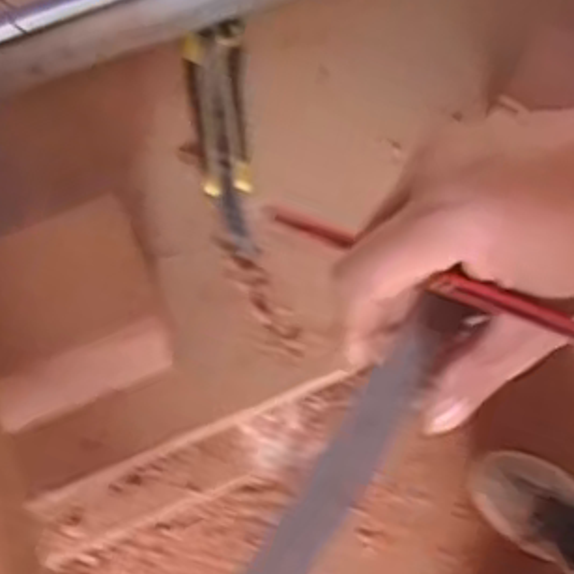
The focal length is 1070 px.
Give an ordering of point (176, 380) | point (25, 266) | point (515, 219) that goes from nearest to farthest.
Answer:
point (515, 219) < point (25, 266) < point (176, 380)

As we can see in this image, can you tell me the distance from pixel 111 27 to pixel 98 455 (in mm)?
284

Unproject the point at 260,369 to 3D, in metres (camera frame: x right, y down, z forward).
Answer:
(-0.017, 0.052, 0.689)

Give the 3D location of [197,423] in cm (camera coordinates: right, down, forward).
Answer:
(-5.7, 8.7, 68.6)

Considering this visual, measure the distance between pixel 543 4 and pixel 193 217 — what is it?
1.018 ft

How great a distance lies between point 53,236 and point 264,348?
0.177 metres

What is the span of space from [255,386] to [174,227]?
117 millimetres

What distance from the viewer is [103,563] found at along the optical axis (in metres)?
1.412

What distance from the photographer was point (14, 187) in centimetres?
71.6

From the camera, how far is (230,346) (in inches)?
27.06

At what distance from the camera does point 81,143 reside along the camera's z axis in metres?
0.734

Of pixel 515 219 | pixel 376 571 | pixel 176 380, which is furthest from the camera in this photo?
pixel 376 571

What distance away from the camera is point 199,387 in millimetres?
685

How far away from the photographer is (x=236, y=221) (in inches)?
28.05

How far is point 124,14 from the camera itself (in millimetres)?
710

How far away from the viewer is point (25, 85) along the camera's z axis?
71.3 centimetres

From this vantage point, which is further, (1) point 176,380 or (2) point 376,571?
(2) point 376,571

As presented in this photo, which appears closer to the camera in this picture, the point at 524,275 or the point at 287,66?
the point at 524,275

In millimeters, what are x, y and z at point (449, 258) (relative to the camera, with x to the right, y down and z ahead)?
(56, -10, 373)

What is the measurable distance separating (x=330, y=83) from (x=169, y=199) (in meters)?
0.141

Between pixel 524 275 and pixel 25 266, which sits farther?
pixel 25 266

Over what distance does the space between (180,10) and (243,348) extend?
0.235 metres

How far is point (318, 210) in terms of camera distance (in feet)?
2.337
